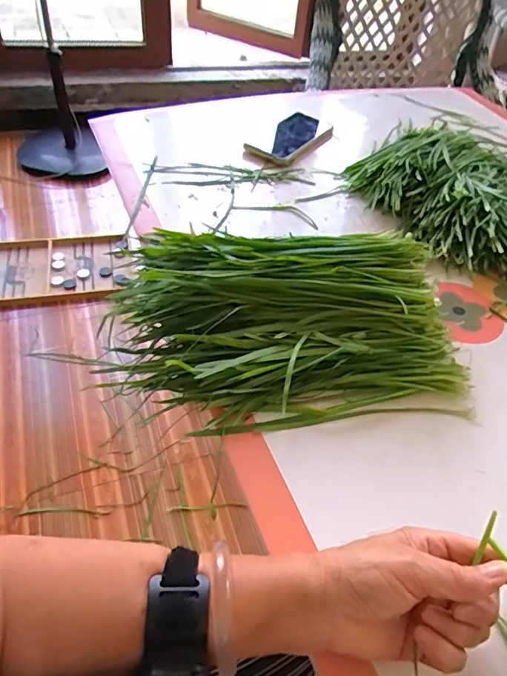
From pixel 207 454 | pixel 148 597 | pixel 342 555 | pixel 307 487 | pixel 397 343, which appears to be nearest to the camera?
pixel 148 597

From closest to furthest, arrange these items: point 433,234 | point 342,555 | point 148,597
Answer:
1. point 148,597
2. point 342,555
3. point 433,234

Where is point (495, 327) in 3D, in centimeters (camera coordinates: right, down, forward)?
(27.2, -1.2, 52.7)

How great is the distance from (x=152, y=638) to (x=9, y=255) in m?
1.558

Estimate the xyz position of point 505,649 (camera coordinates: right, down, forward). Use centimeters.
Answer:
(16.9, 20.9, 31.5)

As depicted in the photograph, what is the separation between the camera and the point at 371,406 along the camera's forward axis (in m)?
0.436

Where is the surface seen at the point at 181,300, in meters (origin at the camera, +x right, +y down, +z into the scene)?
(-0.071, -0.037, 0.459)

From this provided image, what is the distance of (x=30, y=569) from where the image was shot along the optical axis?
26.2 cm

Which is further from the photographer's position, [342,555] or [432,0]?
[432,0]

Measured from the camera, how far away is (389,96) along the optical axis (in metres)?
0.986

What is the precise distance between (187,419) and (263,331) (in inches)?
33.19

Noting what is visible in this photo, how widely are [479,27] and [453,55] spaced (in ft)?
0.312

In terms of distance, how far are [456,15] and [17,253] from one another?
1592mm

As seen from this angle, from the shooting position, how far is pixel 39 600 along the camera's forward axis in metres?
0.252

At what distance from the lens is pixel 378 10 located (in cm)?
144.6

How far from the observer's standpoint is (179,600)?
0.271m

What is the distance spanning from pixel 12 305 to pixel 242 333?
1.202 metres

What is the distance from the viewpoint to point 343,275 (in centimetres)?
45.9

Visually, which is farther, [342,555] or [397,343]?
[397,343]

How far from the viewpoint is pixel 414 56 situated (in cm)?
154.2

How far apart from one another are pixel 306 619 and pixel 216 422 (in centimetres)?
16.8

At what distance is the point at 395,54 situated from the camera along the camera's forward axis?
5.039ft

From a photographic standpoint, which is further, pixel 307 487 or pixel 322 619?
pixel 307 487
